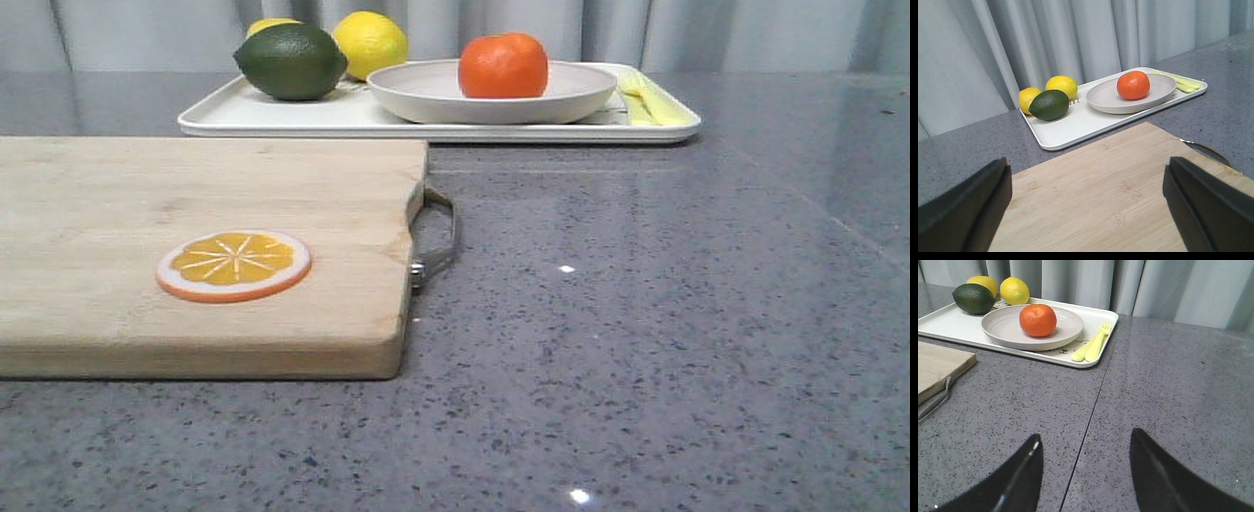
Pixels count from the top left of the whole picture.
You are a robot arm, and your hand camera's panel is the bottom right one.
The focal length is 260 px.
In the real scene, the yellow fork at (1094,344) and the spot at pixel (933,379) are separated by 26 cm, point to point.
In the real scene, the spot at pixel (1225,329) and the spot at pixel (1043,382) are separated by 47 cm, point to point.
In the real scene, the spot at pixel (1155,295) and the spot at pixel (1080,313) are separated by 18 cm, point to point.
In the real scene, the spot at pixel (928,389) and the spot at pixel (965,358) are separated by 8 cm, point to point.
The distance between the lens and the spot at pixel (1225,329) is 61 cm.
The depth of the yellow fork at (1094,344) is 48 cm.
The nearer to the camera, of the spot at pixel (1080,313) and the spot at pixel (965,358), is the spot at pixel (965,358).
